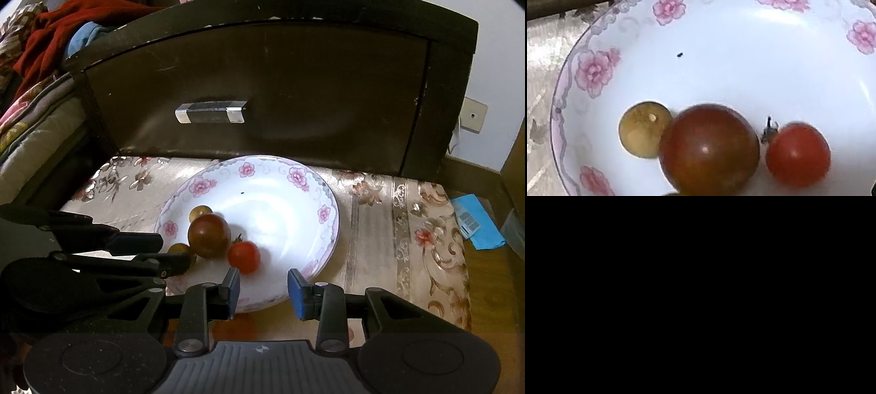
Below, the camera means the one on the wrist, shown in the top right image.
Tell me how wide the small red tomato at column 797, row 155 is.
1.2 inches

